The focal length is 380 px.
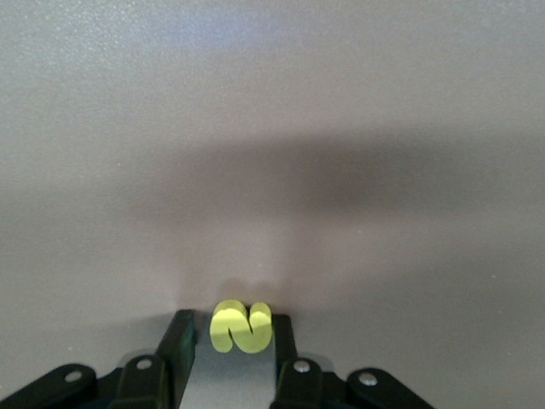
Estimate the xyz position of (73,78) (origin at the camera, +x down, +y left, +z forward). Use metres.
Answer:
(-0.044, 0.070, 0.130)

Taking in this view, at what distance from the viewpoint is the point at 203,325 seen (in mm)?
157

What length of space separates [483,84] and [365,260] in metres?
0.08

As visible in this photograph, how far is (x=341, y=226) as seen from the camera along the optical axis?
0.479 ft

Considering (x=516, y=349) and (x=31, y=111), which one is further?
(x=516, y=349)

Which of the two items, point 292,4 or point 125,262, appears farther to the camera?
point 125,262

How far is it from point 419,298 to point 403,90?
0.08 metres

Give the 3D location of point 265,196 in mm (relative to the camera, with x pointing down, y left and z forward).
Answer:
(-3, 3, 142)

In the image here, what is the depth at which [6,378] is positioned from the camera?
16.3 cm

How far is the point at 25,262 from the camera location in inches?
5.83

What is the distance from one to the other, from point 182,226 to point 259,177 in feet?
0.12

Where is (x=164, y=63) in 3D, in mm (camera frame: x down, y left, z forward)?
(-49, 37, 129)

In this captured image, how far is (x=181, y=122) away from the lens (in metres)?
0.14

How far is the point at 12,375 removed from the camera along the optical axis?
0.16 meters

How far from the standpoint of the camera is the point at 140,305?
0.15 meters

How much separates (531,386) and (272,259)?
4.97 inches

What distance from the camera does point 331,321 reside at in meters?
0.16

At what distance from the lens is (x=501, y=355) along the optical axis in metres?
0.16

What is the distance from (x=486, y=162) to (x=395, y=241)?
0.04 m

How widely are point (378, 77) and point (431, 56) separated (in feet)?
0.06
